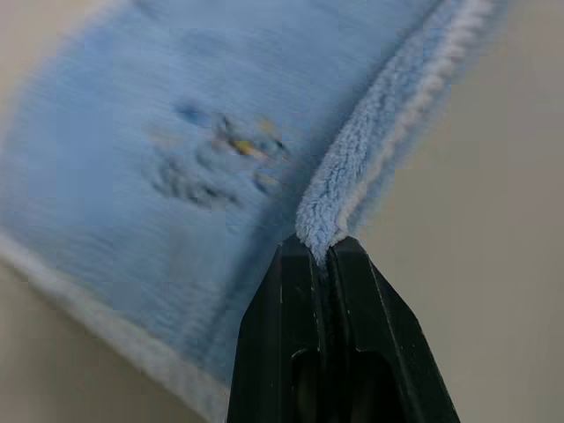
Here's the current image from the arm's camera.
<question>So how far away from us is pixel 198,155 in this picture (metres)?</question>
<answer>about 0.126 metres</answer>
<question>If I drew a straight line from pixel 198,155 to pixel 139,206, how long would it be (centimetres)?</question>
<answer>about 2.7 centimetres</answer>
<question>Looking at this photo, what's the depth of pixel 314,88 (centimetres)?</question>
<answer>about 12.8 centimetres</answer>
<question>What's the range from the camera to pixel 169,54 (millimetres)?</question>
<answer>about 149 millimetres</answer>
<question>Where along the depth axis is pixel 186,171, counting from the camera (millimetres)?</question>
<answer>about 123 millimetres</answer>
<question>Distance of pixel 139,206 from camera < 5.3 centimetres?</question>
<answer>no</answer>
